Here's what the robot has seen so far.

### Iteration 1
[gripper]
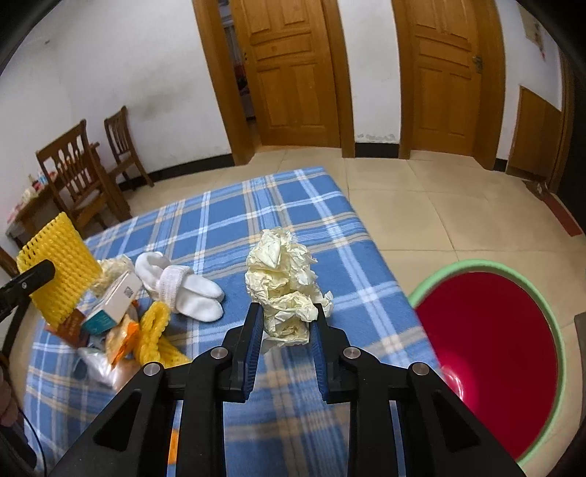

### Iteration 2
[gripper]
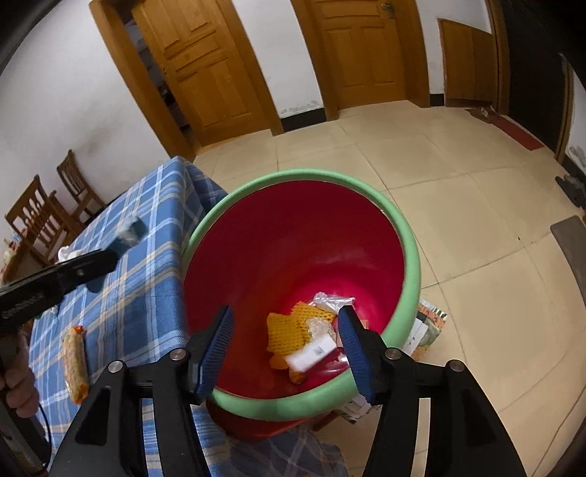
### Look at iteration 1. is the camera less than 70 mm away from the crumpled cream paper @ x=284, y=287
No

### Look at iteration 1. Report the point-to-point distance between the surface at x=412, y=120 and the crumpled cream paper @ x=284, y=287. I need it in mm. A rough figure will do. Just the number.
1789

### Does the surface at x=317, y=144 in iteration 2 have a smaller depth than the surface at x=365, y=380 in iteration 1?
No

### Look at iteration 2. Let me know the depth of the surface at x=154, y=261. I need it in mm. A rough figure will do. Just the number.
199

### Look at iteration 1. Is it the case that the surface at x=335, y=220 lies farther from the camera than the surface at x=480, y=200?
No

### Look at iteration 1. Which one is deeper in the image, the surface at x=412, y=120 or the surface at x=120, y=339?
surface at x=412, y=120

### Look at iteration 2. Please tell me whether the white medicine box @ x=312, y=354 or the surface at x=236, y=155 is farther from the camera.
surface at x=236, y=155

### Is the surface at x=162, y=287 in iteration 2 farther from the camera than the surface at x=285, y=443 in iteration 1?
Yes

